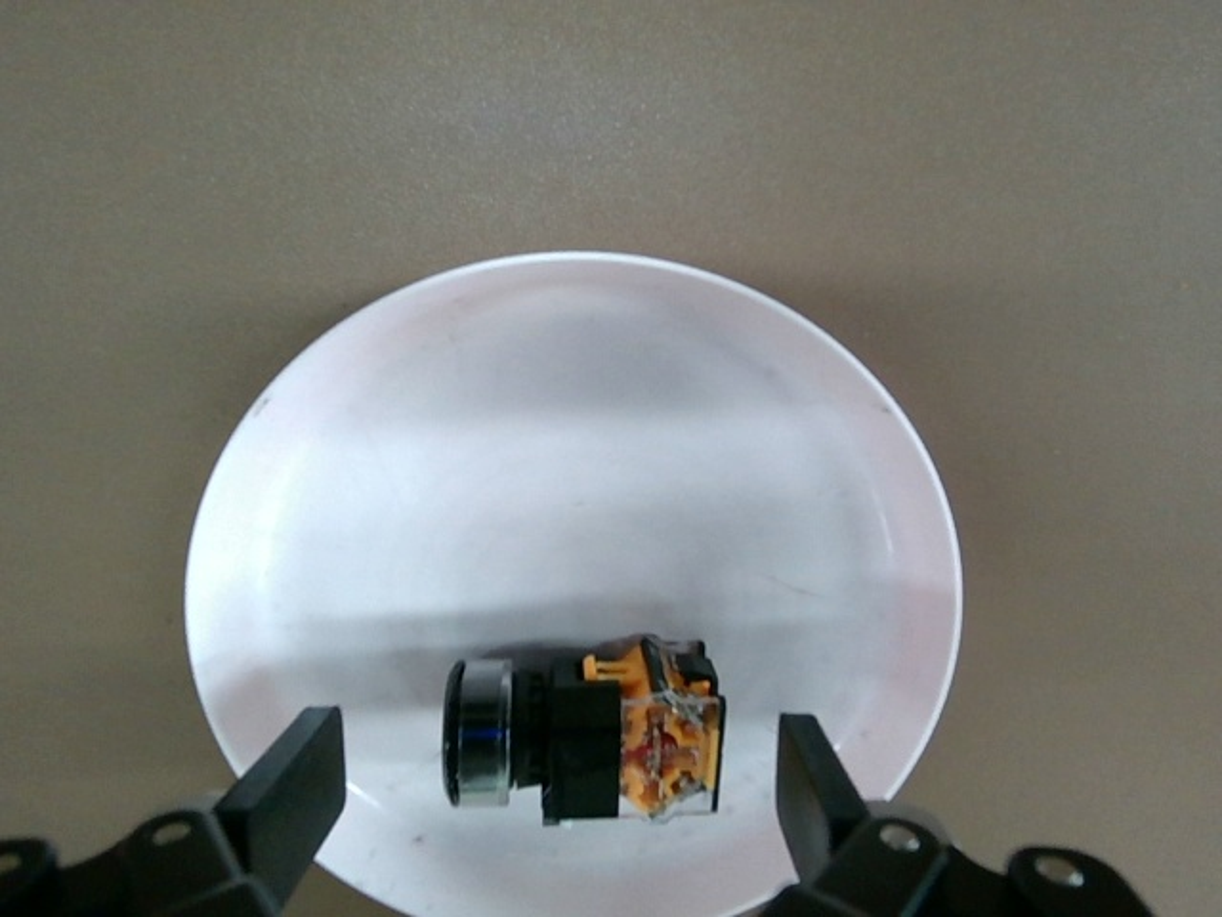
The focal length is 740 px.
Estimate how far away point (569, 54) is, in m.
0.159
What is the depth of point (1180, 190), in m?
0.172
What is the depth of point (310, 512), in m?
0.182
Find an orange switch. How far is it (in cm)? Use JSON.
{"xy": [583, 738], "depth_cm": 17.2}
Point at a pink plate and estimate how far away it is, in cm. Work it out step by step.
Pixel: (575, 438)
Opposite edges: (186, 584), (961, 584)
Span in pixels = 961 - 186 = 775 px
Real span ~ 18.1 cm
Distance from the camera = focal length * real span / span in pixels = 740 * 18.1 / 775 = 17.3 cm
